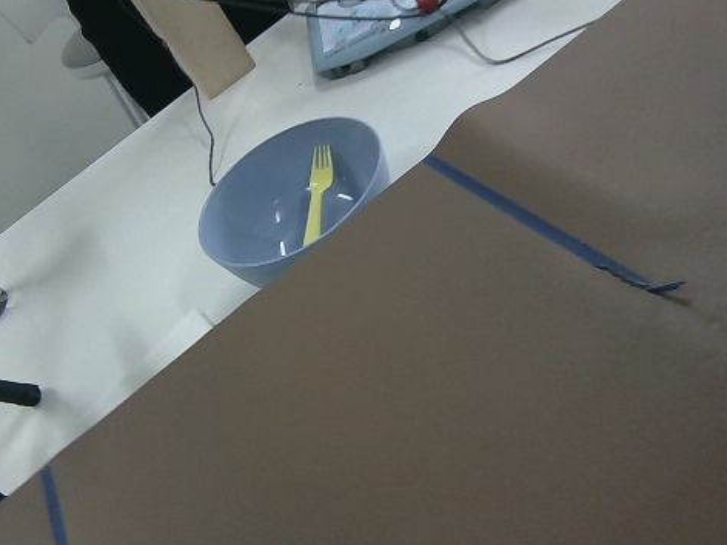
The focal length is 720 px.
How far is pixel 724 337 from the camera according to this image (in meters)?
0.387

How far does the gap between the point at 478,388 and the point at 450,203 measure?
0.544 ft

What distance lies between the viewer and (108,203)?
3.331 ft

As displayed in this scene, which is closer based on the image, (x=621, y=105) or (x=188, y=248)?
(x=621, y=105)

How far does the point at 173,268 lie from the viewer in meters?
0.838

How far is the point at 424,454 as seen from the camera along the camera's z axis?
0.416m

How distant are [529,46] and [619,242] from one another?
1.411ft

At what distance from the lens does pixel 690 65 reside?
0.532m

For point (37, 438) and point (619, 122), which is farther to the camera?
point (37, 438)

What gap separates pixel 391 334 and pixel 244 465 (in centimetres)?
13.0

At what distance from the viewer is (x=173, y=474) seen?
0.487 meters

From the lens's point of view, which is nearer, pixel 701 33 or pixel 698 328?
pixel 698 328

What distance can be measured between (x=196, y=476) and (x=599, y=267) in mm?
295

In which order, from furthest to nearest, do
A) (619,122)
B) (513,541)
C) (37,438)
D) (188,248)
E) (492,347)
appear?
1. (188,248)
2. (37,438)
3. (619,122)
4. (492,347)
5. (513,541)

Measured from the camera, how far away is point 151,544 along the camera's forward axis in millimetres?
457

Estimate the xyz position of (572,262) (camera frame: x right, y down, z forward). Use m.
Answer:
(0.131, -0.006, 0.462)

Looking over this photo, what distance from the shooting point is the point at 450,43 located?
0.894m

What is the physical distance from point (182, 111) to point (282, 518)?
2.712 feet

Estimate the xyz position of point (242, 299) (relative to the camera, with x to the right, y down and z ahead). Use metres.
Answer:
(-0.127, 0.028, 0.745)

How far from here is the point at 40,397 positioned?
0.783m

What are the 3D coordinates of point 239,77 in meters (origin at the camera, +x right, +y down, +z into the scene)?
(-0.191, -0.300, 1.094)

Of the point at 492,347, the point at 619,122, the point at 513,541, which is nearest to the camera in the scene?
the point at 513,541

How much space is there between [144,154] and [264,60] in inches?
9.24
